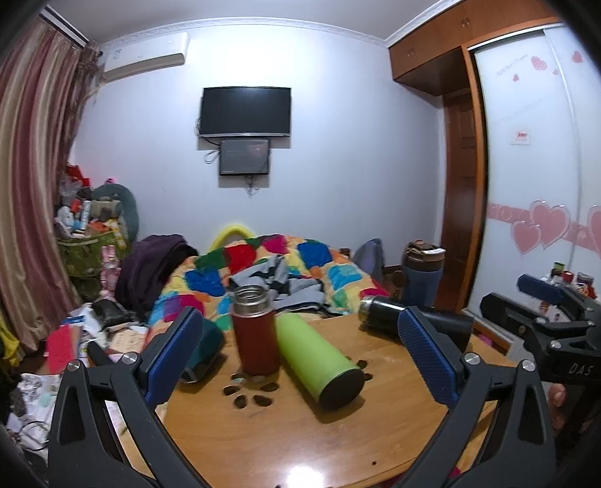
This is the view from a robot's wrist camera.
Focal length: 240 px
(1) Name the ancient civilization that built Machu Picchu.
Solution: Machu Picchu was built by the Inca.
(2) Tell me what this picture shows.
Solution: A cluttered bedroom with several bottles on a wooden table in the foreground, a colourful bed behind it, and black gripper parts at the edges of the view.
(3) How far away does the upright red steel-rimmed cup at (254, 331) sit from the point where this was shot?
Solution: Around 11.0 inches
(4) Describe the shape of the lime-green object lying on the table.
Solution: It is a long cylinder.
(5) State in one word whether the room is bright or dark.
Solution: Bright
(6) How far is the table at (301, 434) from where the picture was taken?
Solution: Around 7.9 inches
